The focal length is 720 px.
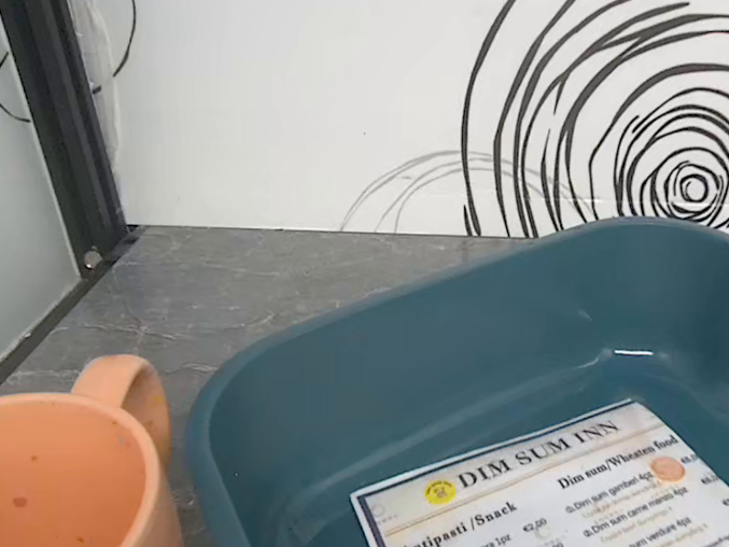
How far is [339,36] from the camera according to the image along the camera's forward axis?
50.1 centimetres

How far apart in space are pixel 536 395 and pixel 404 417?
6.8 cm

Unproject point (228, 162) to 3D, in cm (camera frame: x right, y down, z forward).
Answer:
(-9.6, -7.7, 55.5)

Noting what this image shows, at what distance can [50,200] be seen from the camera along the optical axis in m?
0.538

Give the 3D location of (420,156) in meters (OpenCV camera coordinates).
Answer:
(0.043, -0.079, 0.523)

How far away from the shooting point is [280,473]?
0.926 ft

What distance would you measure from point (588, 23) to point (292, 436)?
12.90 inches

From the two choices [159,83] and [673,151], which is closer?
[673,151]

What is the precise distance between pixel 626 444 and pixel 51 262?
0.413 metres

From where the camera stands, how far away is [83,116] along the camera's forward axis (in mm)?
540

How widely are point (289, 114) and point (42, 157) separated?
16.8 centimetres

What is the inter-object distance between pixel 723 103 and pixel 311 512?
37.1cm

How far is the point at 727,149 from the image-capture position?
472 millimetres

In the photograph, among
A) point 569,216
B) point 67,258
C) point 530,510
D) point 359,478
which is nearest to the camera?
point 530,510

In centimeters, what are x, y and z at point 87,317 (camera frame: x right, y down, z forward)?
(-15.3, 2.4, 43.8)

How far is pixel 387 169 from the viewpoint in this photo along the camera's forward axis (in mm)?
532

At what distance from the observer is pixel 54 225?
54.5cm

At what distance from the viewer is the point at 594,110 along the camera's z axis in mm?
483

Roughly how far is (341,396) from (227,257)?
8.35 inches

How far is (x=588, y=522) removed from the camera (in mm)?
272

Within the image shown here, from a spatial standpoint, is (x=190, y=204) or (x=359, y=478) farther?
(x=190, y=204)

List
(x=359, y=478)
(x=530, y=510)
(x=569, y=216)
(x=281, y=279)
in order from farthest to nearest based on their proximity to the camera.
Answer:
(x=569, y=216) → (x=281, y=279) → (x=359, y=478) → (x=530, y=510)

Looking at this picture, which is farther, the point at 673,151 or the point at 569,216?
the point at 569,216
